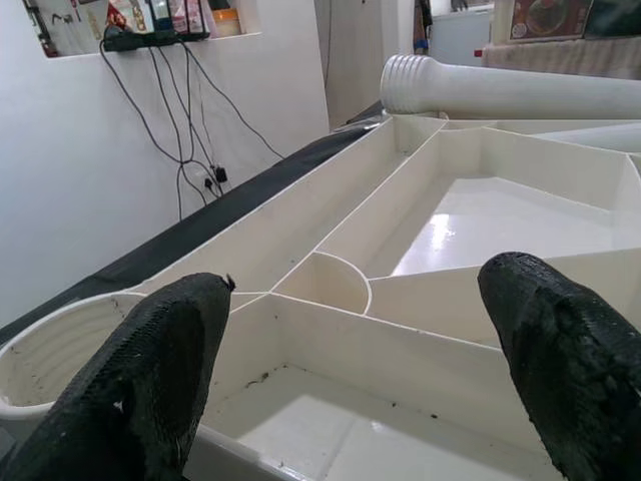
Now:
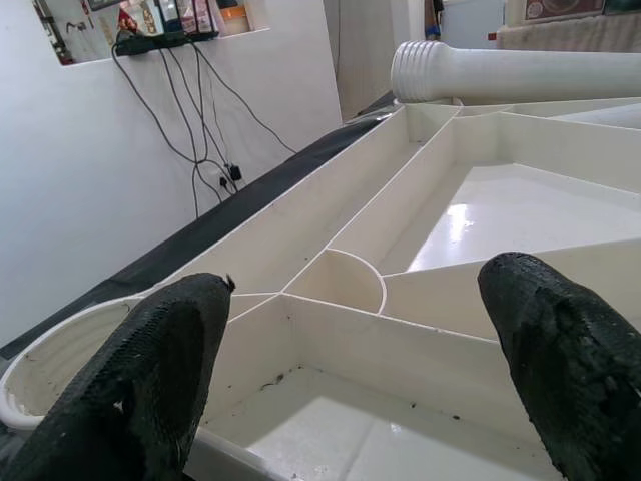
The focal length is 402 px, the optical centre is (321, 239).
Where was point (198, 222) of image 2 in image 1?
[184, 223]
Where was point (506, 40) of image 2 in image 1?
[491, 57]
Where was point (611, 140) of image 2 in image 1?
[586, 159]
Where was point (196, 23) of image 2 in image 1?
[187, 23]
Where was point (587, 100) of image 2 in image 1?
[565, 120]
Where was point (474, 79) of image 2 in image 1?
[460, 94]
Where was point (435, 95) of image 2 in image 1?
[422, 108]
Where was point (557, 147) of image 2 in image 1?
[536, 163]
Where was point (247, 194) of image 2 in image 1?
[235, 196]
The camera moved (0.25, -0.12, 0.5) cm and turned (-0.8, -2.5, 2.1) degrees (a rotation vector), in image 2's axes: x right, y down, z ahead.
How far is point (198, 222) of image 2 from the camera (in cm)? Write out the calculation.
Match in image 1: (184, 223)
Lens distortion: small
Corrected for the turn = (184, 223) rotated by (0.8, 2.5, -2.1) degrees = (203, 222)
Parallax in x = 203 - 198 = 5 px, too small to triangulate
Depth ≈ 30.0 cm
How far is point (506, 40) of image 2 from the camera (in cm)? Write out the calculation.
Match in image 1: (491, 57)
Lens distortion: small
Corrected for the turn = (491, 57) rotated by (0.8, 2.5, -2.1) degrees = (506, 40)
Parallax in x = 506 - 506 = 0 px, too small to triangulate
Depth ≈ 102.6 cm
